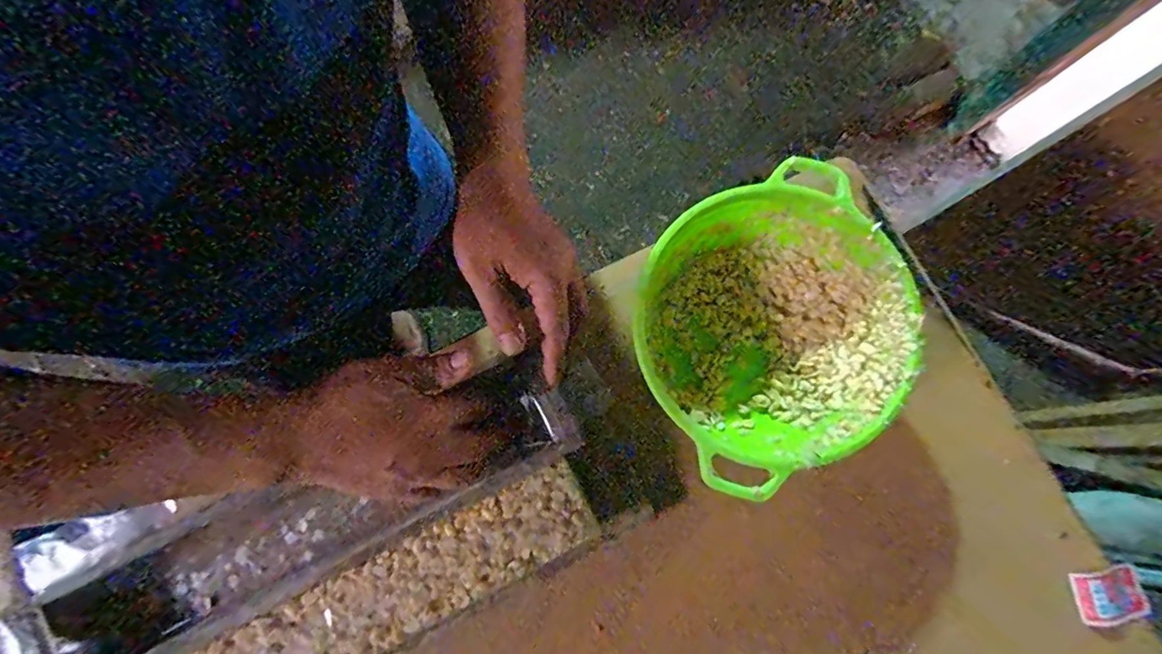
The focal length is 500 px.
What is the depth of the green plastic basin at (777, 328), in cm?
41.0
